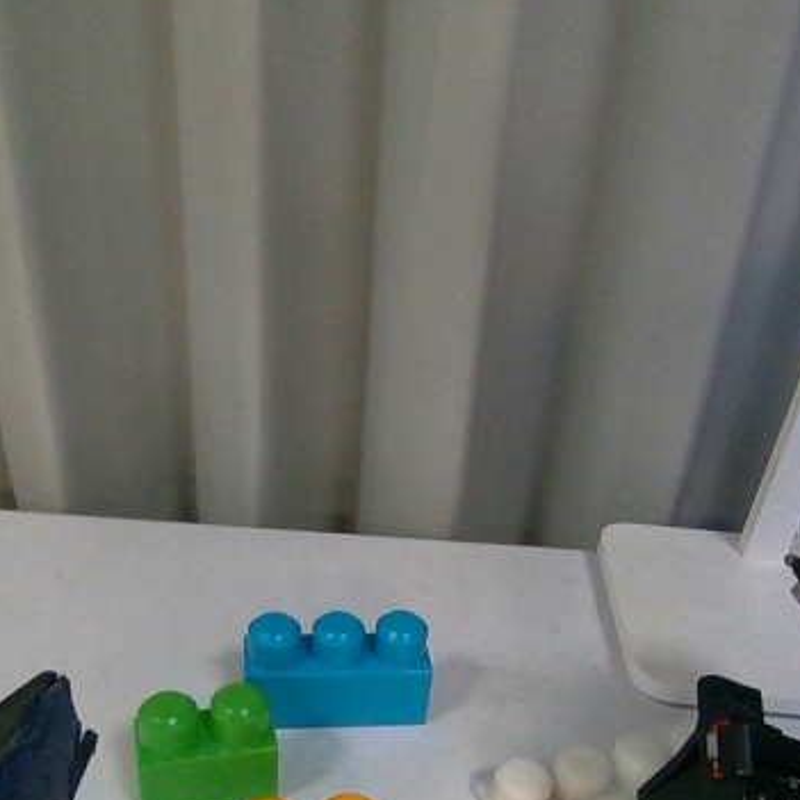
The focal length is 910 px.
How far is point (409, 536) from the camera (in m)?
0.702
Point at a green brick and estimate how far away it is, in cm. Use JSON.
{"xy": [206, 762], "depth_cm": 41.4}
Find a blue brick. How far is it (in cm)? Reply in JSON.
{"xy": [338, 673], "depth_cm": 46.8}
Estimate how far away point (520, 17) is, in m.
0.517
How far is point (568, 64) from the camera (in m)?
0.544
